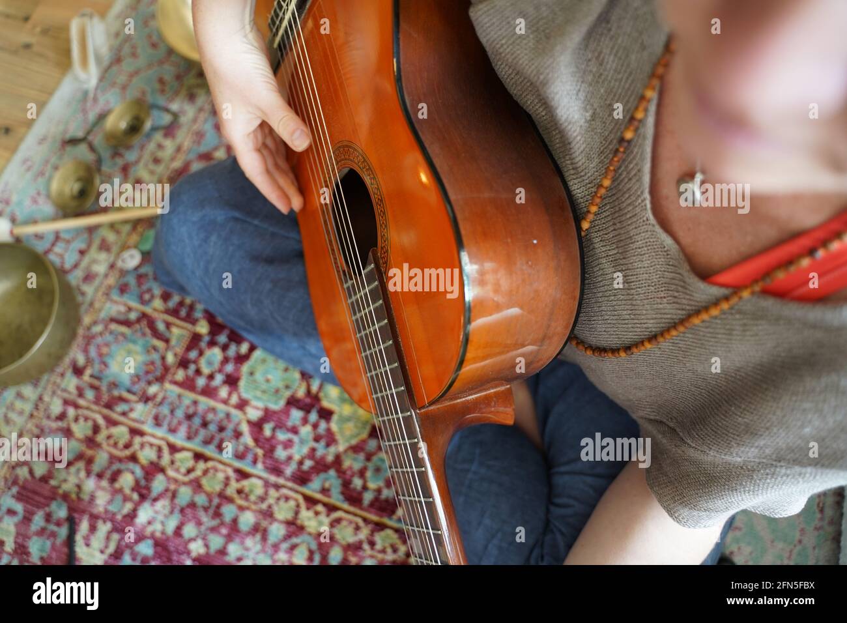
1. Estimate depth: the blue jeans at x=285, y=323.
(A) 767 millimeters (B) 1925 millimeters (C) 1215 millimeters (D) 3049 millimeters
A
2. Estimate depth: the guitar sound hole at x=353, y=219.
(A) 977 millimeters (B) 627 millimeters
B
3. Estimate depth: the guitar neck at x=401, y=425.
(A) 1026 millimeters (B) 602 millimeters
B
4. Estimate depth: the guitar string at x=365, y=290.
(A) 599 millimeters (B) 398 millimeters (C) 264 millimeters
A
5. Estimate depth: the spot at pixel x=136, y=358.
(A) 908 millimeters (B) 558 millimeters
A
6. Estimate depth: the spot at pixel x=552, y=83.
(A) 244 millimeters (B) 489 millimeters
B
